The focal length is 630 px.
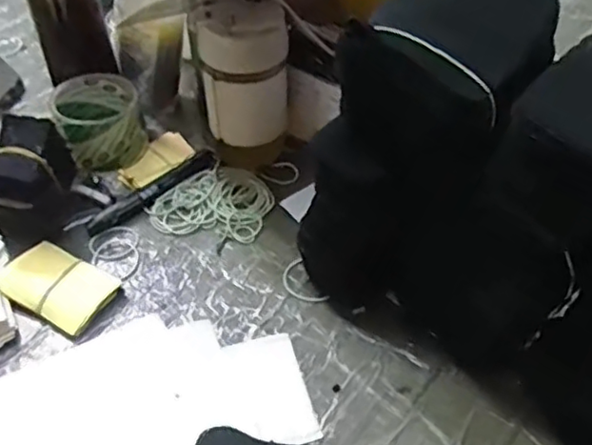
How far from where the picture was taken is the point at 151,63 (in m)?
0.678

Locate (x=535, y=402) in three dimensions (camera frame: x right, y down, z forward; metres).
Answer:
(0.176, 0.132, 0.460)

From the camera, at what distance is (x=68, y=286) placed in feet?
1.784

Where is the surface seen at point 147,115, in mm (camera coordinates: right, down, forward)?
(-165, -118, 705)

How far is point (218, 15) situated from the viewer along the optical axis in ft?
1.856

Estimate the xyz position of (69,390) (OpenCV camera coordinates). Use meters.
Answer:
(-0.175, 0.130, 0.490)

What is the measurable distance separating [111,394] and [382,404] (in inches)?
8.18

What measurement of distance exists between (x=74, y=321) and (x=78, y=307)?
0.012 metres

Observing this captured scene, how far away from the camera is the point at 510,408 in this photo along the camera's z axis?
47.4 centimetres

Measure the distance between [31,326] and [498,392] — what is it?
1.246 ft

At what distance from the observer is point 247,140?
63.1 centimetres

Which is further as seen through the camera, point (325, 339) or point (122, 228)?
point (122, 228)

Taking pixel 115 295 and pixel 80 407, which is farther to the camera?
pixel 115 295

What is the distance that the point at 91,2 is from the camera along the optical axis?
63.3 cm

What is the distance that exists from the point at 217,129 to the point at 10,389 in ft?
0.970

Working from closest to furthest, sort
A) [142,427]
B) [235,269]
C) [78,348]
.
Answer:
[142,427]
[78,348]
[235,269]

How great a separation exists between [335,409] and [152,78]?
1.347 ft

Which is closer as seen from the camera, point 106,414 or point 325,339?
point 106,414

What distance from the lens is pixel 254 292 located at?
55.8 centimetres

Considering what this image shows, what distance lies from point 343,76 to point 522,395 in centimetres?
26.8

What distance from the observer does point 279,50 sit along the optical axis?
581 millimetres

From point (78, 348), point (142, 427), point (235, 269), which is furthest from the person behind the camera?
point (235, 269)

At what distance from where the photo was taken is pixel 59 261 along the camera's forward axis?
552 mm
